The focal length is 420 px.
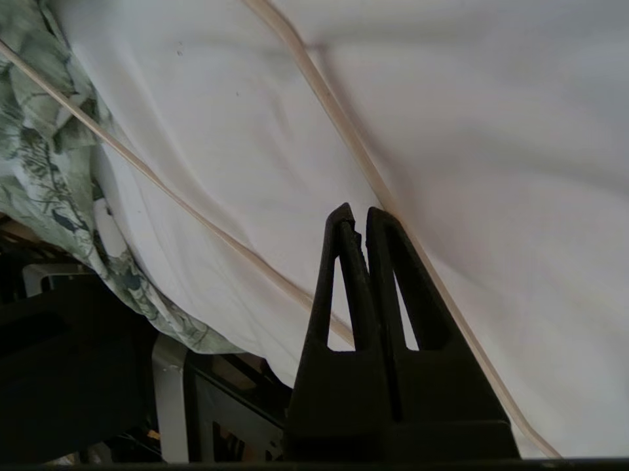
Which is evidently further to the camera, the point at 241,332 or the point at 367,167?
the point at 241,332

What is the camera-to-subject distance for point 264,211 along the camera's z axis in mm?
175

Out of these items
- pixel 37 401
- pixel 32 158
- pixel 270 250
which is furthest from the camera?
pixel 37 401

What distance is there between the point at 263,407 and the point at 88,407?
202 mm

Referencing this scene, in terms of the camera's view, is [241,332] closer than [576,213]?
No

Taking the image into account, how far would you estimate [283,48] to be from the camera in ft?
0.411

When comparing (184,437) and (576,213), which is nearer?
(576,213)

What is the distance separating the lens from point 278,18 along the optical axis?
0.390 ft

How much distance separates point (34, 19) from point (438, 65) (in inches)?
7.02

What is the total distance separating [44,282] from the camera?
22.21 inches

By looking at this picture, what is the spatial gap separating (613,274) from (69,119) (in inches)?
9.28

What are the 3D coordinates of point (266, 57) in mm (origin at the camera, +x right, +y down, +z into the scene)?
(-15, -55, 130)

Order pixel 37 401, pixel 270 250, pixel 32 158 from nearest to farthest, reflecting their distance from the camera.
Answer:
pixel 270 250, pixel 32 158, pixel 37 401

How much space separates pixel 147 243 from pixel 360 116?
196 millimetres

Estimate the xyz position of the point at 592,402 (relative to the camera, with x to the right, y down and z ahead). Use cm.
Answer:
(9.5, 5.7, 13.9)

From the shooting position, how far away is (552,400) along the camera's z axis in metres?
0.149

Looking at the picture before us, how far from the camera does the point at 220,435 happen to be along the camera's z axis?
0.407 m

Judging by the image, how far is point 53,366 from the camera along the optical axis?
0.400 meters

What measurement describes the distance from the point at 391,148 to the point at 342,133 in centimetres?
1.6

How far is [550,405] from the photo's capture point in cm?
15.1

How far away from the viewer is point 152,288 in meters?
0.313

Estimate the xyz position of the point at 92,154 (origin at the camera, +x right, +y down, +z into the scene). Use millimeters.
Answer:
(-126, -46, 244)

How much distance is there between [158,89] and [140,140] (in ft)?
0.101
